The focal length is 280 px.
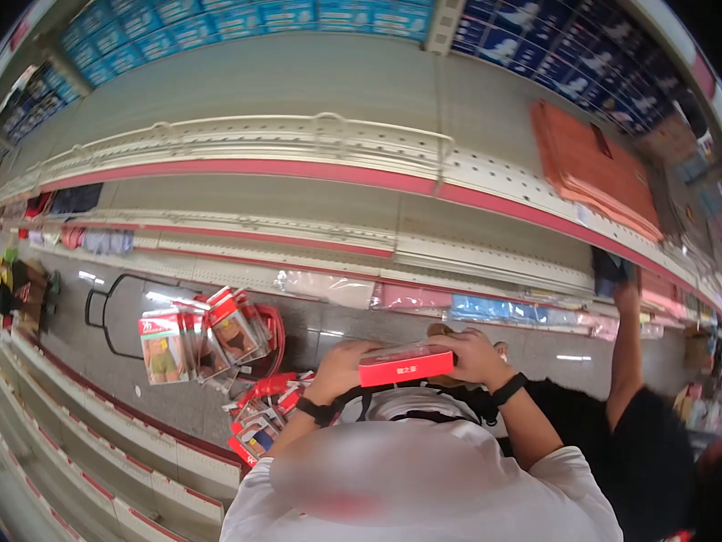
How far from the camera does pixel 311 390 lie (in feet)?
1.463

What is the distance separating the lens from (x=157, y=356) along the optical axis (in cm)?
59.3

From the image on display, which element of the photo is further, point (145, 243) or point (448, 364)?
point (145, 243)

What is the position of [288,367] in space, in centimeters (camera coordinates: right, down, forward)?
(-37.4, 50.0, 134.8)

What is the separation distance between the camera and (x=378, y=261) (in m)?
0.948

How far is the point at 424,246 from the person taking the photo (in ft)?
2.085

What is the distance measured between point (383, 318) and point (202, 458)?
48.99 inches

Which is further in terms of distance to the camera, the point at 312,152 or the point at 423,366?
the point at 423,366

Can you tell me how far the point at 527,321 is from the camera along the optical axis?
1.303 metres

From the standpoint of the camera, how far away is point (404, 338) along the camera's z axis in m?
1.494

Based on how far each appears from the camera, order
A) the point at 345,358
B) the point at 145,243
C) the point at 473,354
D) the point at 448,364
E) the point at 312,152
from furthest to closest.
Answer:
the point at 145,243 → the point at 345,358 → the point at 473,354 → the point at 448,364 → the point at 312,152

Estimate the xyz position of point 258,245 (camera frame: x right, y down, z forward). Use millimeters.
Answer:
(-362, -92, 938)

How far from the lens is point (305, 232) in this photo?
0.617m

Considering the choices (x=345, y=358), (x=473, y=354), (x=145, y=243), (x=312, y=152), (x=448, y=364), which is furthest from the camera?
(x=145, y=243)

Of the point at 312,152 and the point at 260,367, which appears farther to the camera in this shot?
the point at 260,367

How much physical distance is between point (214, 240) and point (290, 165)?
78.2 cm

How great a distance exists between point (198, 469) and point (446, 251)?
147.5cm

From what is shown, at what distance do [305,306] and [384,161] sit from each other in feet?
4.053

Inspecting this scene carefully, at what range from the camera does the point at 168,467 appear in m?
0.953

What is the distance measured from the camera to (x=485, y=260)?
64.6 cm

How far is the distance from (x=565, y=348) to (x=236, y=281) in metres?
2.304

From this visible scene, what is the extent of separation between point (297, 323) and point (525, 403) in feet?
4.127

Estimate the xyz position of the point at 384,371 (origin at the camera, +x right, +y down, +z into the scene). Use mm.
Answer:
(32, 137, 364)
